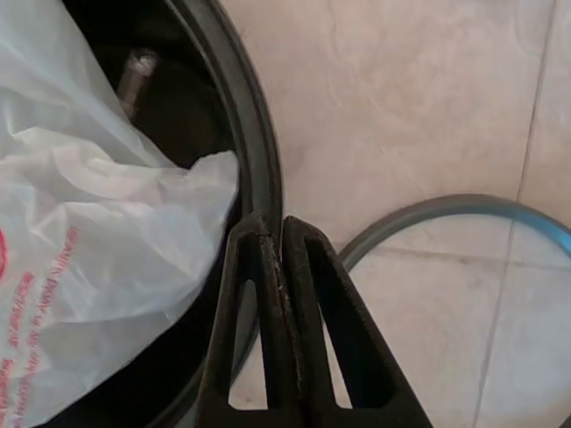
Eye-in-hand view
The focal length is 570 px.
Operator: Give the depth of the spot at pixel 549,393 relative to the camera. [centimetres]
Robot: 47.7
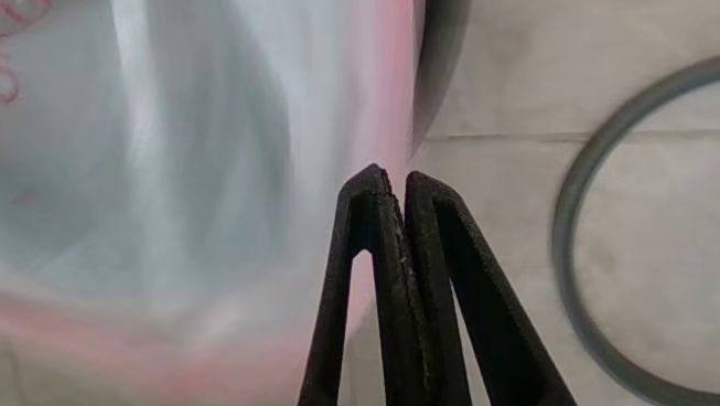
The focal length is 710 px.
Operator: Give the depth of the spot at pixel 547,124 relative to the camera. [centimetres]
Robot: 48.1
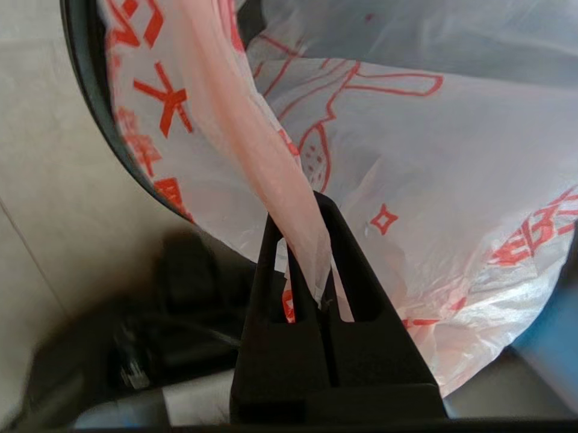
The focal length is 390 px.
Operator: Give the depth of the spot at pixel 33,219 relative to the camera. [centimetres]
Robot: 48.1
